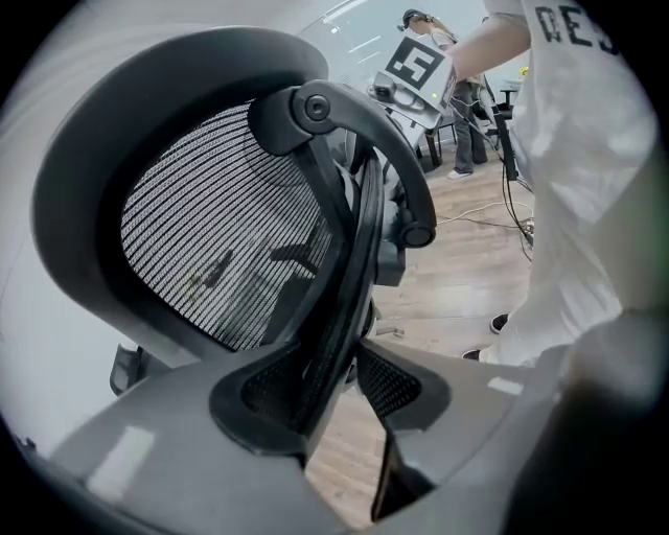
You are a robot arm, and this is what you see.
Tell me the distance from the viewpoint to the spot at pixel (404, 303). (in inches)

39.4 in

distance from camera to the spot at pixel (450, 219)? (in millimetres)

1114 mm

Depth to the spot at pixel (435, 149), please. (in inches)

58.4 in

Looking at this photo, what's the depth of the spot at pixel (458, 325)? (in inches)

28.0 in

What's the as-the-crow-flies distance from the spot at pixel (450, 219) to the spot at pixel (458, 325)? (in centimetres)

86.8 cm

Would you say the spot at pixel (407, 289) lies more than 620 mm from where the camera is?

yes

